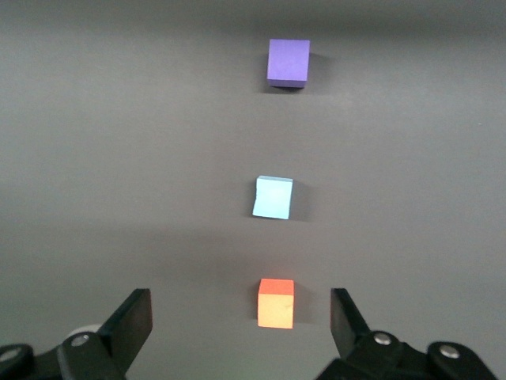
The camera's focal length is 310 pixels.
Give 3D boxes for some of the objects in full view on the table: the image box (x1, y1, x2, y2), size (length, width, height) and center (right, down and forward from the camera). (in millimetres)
- purple cube: [267, 40, 310, 88], [65, 61, 61], [57, -199, 496] mm
- orange cube: [258, 279, 294, 329], [68, 61, 62], [42, 201, 555] mm

